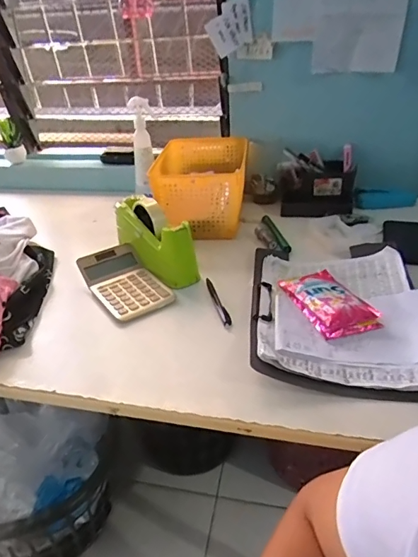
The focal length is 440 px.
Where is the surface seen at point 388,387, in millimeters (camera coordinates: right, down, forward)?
(213, 129, 534)

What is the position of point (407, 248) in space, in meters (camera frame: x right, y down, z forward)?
(0.342, -0.052, 0.778)

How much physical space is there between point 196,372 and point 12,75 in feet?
3.253

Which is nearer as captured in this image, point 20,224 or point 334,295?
point 334,295

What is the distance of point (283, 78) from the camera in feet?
3.108

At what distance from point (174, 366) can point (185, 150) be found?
60.4cm

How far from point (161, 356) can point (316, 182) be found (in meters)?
0.562

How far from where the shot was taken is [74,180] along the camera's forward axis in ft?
3.918

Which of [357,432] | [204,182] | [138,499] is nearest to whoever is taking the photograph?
[357,432]

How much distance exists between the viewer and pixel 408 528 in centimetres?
27.1

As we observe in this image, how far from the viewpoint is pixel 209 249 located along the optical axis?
33.59 inches

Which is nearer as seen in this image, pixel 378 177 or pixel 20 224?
pixel 20 224

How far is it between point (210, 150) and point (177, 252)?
1.328 feet

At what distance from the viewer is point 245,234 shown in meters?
0.895

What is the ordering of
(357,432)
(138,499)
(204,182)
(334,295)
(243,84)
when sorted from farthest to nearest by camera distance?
(138,499)
(243,84)
(204,182)
(334,295)
(357,432)

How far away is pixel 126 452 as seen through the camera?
1.189 m

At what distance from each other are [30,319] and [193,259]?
0.276m

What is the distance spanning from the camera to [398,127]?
3.201 ft

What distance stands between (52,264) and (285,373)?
504 millimetres

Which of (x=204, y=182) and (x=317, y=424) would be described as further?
(x=204, y=182)

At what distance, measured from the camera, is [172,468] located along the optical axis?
1198 mm

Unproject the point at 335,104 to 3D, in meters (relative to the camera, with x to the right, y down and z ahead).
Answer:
(0.284, -0.390, 1.000)

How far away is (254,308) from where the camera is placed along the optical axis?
0.661 meters
